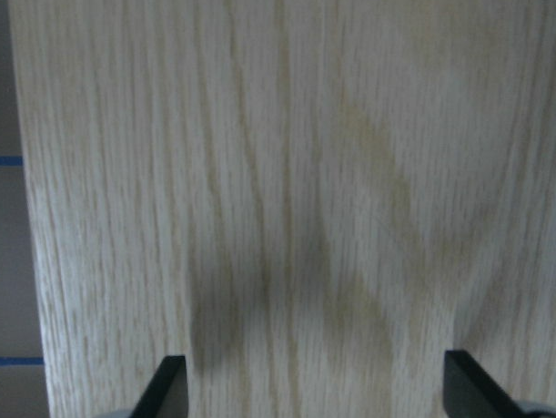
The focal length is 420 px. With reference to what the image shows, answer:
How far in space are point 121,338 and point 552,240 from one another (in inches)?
6.66

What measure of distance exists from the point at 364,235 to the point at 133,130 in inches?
3.64

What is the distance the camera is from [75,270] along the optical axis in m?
0.160

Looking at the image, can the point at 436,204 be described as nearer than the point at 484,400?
No

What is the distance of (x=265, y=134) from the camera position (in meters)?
0.152

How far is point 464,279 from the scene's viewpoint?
0.527 feet

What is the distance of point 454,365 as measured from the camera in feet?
0.447

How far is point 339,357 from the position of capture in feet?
0.546

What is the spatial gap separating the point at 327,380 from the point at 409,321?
0.132 ft

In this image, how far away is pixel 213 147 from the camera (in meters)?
0.153

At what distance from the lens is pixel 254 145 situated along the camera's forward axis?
0.152m

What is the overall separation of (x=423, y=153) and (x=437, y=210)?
22 mm

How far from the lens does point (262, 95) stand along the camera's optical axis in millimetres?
149

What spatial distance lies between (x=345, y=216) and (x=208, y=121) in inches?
2.38

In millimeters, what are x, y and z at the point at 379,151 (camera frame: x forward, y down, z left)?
(152, -21, -36)

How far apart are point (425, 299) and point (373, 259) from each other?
0.026m

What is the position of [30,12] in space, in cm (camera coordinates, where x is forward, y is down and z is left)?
(14.4, -6.7, 8.5)

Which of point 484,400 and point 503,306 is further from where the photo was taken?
point 503,306

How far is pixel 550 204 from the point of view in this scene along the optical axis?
156 millimetres

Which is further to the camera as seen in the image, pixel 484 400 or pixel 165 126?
pixel 165 126

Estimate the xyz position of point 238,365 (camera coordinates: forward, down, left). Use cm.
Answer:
(16.7, 6.2, 1.5)
